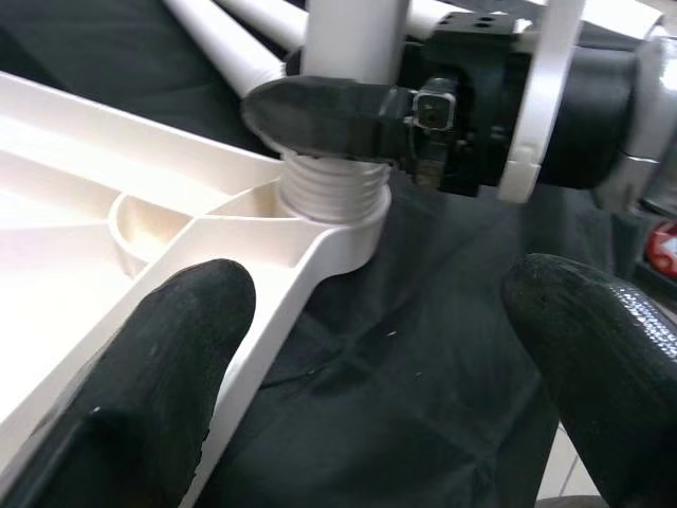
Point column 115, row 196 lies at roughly 18.8 cm from the camera.
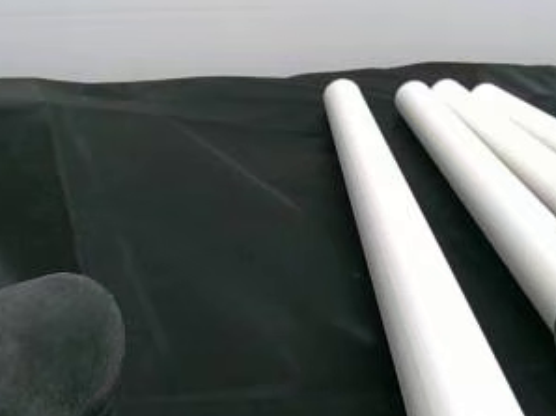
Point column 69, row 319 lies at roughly 8.6 cm from the camera.
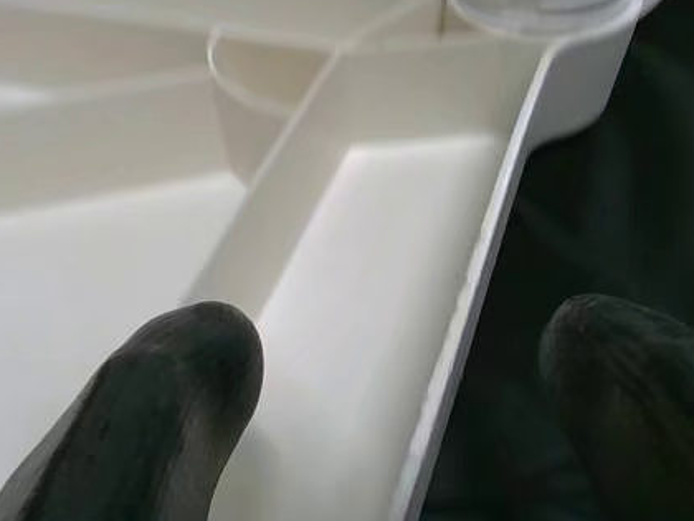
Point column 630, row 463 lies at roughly 7.4 cm from the camera.
